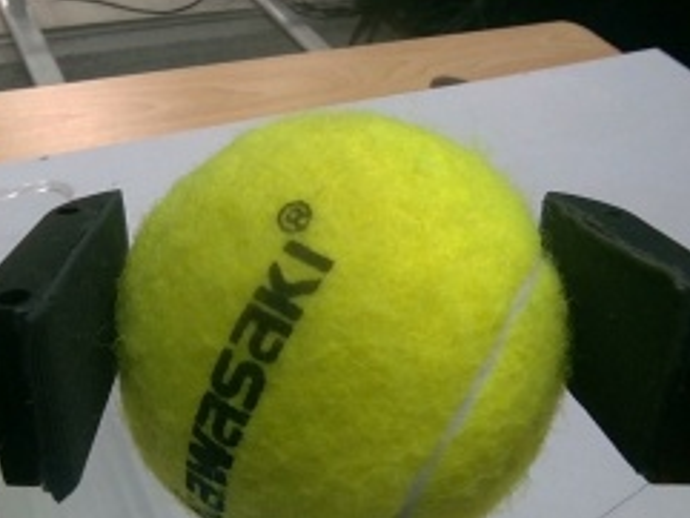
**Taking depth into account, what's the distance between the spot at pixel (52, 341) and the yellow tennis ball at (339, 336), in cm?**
3.4 centimetres.

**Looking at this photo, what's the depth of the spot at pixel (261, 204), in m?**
0.066 metres.

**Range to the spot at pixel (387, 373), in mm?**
61 millimetres.

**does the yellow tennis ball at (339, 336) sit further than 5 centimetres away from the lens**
Yes.

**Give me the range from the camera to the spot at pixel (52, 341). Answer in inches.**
2.7 inches.

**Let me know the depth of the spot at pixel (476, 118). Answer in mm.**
481 millimetres.

